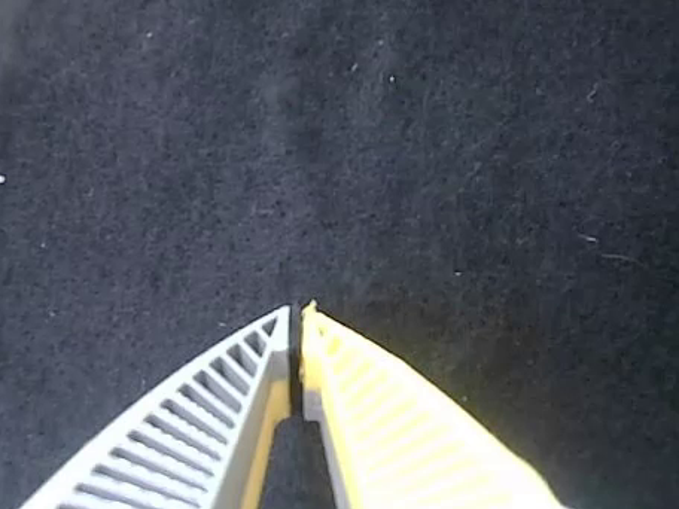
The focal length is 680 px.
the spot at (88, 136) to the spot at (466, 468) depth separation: 6.0 centimeters
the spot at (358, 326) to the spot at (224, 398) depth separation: 3.2 centimeters
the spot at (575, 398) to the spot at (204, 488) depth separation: 4.7 centimeters
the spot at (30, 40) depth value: 15.1 centimeters
